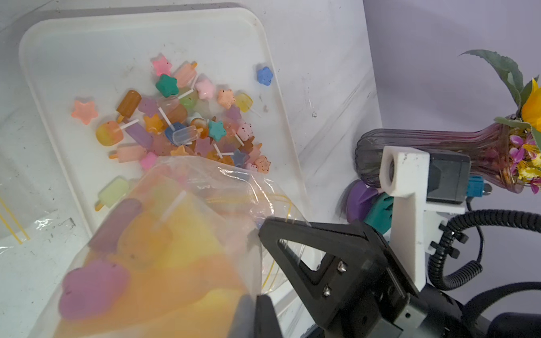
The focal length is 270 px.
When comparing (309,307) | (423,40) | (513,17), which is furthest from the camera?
(423,40)

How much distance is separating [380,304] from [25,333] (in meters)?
0.287

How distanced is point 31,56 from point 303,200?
0.352 meters

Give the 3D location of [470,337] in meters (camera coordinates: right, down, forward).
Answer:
(0.137, 0.108, 0.196)

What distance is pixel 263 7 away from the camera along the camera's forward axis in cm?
37.6

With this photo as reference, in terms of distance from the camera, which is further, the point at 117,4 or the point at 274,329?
the point at 117,4

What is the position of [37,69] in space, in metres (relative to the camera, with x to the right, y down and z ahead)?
(-0.203, -0.081, 0.223)

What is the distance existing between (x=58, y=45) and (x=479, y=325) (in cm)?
39.8

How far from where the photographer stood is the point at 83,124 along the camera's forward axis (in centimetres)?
24.4

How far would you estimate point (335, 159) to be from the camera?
47.6 cm

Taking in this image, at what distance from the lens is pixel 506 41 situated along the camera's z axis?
0.449 meters

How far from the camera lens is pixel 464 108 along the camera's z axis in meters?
0.518

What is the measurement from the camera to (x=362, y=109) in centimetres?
52.4

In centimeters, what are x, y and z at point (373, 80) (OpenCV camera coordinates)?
(20.8, -16.9, 54.8)

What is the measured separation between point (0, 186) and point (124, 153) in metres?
0.096

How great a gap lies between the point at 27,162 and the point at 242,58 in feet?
0.830

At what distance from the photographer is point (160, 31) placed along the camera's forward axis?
0.939ft

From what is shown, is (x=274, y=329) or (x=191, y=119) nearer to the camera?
(x=274, y=329)

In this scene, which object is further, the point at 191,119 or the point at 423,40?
the point at 423,40

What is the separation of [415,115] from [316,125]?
0.901 feet

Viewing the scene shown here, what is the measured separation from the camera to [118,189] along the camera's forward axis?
26.2 cm

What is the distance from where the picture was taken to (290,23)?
408 millimetres

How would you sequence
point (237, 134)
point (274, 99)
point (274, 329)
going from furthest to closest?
point (274, 99)
point (237, 134)
point (274, 329)
